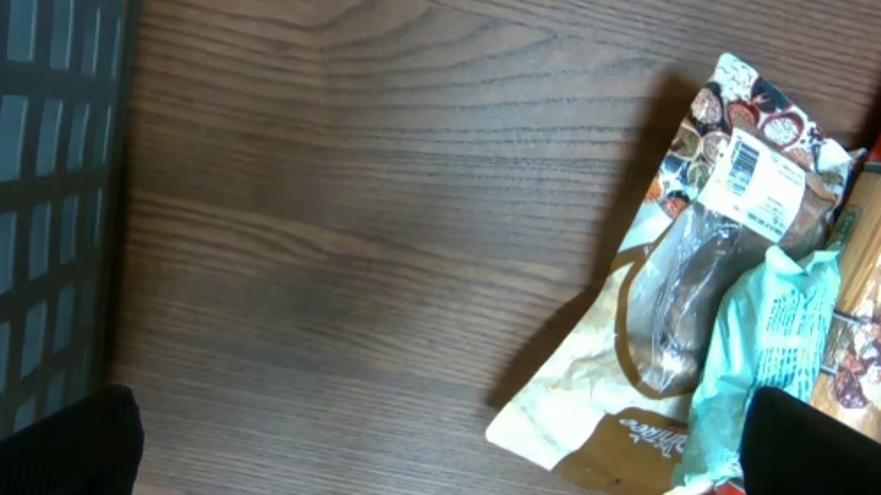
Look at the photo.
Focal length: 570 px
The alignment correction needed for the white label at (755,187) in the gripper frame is 0.151 metres to the right and 0.034 metres down.
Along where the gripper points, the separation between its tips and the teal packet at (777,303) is 0.148 metres.
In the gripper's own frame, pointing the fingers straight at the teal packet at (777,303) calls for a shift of 0.159 metres to the right and 0.079 metres down.
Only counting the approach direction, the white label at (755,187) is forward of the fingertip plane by 0.177 metres.
